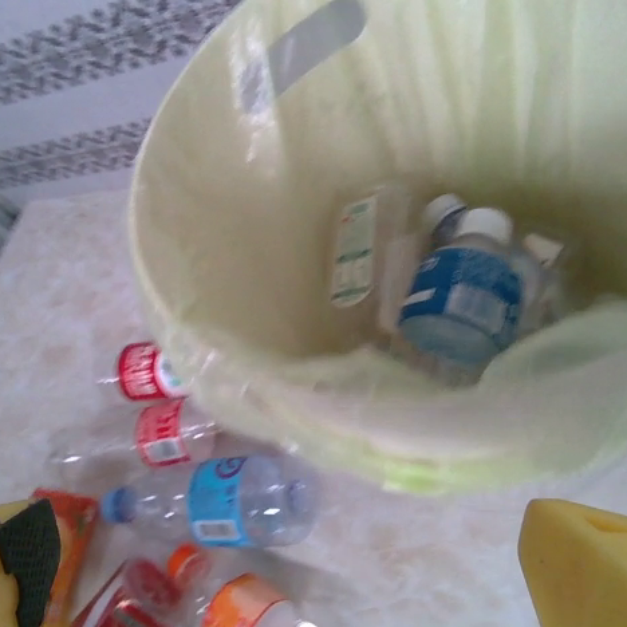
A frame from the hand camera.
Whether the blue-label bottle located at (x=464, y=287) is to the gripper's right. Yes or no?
Yes.
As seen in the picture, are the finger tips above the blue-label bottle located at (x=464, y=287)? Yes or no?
No.
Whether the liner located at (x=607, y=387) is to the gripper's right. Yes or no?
Yes.
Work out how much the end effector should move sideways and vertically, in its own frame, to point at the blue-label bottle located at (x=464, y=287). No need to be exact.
Right 10 centimetres, down 3 centimetres.
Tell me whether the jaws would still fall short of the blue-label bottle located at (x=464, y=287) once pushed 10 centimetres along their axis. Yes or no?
Yes.
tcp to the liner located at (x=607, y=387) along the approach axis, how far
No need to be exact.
About 4 centimetres.
